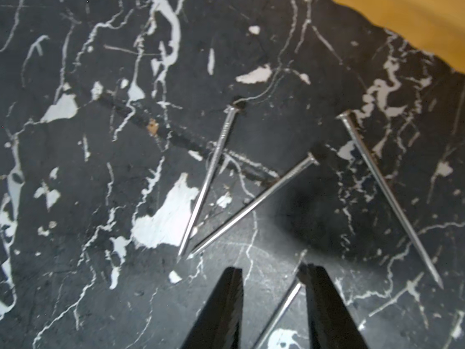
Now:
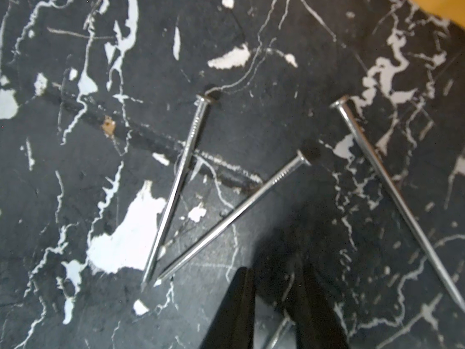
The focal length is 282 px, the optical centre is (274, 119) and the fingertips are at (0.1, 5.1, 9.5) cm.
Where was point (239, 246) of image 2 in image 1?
[258, 229]
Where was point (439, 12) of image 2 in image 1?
[424, 48]
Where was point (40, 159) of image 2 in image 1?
[94, 152]
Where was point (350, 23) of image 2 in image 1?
[354, 50]
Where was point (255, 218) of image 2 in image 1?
[272, 206]
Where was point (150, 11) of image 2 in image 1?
[190, 34]
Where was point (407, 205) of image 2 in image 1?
[396, 200]
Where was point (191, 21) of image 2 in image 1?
[224, 43]
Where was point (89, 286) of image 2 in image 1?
[132, 258]
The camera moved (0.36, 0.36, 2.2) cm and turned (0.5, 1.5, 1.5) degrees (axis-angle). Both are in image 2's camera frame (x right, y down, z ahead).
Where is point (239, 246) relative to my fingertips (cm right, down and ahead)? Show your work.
Same point in image 1: (258, 229)
Lens distortion: small
Without the rotation = (258, 229) rotated by (-0.5, -1.5, -1.5) degrees = (253, 233)
Disparity in x = 253 - 239 = 14 px
Pixels from centre = 253 - 274 = -21 px
Depth = (focal length * move right - pixels from centre * move ahead) / disparity = (282 * 0.36 - (-21) * 2.2) / 14 = (101.52 - (-46.2)) / 14 = 147.72 / 14 = 10.6 cm
Right of the camera ~ -1.3 cm
Down from the camera ~ 4.4 cm
From the fingertips = (right, down, depth) - fingertips = (-1.3, 4.4, 10.6) - (0.1, 5.1, 9.5) = (-1.4, -0.7, 1.1) cm
Between the fingers? maybe
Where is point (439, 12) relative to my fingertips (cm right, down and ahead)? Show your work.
Same point in image 1: (424, 48)
Lens distortion: small
Without the rotation = (424, 48) rotated by (-0.5, -1.5, -1.5) degrees = (413, 48)
Disparity in y = 48 - 12 = 36 px
Pixels from centre = 48 - 119 = -71 px
Depth = (focal length * move down - pixels from centre * move ahead) / disparity = (282 * 0.36 - (-71) * 2.2) / 36 = (101.52 - (-156.2)) / 36 = 257.72 / 36 = 7.2 cm
Right of the camera = (x - centre x) * depth / focal length = (439 - 274) * 7.2 / 282 = 4.2 cm
Down from the camera = (y - centre y) * depth / focal length = (12 - 119) * 7.2 / 282 = -2.7 cm
From the fingertips = (right, down, depth) - fingertips = (4.2, -2.7, 7.2) - (0.1, 5.1, 9.5) = (4.1, -7.8, -2.3) cm
Between the fingers? no
